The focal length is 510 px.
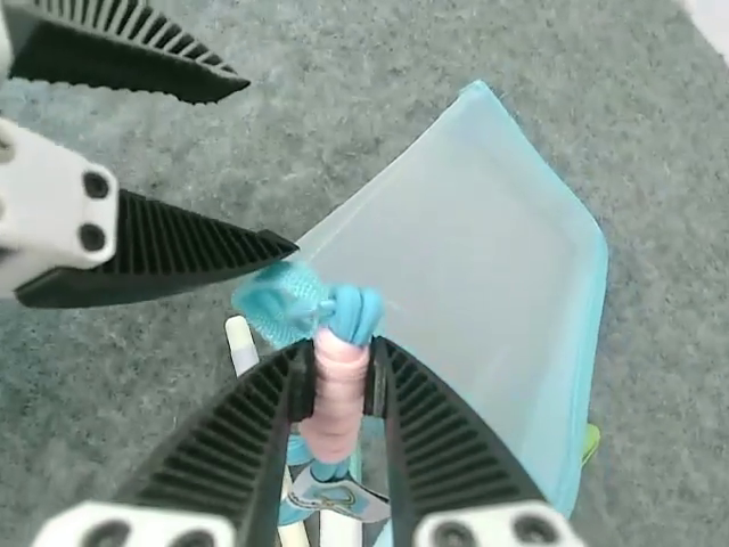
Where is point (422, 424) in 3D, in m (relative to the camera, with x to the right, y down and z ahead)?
(0.009, 0.030, 0.102)

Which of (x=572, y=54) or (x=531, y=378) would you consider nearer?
(x=531, y=378)

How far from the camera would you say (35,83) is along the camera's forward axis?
268mm

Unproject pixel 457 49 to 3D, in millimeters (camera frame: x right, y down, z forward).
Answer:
(52, -142, 326)

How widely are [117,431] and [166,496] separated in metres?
0.187

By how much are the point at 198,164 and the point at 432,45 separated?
16.2 centimetres

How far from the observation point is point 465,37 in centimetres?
33.0

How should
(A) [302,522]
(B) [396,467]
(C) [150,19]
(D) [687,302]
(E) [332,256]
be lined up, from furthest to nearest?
(D) [687,302], (E) [332,256], (A) [302,522], (C) [150,19], (B) [396,467]

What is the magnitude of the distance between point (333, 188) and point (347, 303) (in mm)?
165

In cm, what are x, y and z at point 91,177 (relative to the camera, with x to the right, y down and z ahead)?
(-5.6, -1.9, 10.3)

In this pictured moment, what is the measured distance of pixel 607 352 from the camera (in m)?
0.301

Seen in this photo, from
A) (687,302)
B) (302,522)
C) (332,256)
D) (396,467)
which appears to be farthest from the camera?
(687,302)

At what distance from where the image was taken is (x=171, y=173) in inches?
10.69

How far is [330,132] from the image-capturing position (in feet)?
0.969

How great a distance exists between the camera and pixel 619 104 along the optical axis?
1.131 feet

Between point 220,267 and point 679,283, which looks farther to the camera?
point 679,283

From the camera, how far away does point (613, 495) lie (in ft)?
0.925

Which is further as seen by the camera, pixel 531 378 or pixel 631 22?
pixel 631 22

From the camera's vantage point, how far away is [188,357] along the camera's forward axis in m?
0.254

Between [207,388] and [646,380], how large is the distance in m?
0.246

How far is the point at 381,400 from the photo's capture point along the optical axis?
12.6cm

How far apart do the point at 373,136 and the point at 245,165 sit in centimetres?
7.5

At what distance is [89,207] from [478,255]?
0.229 metres
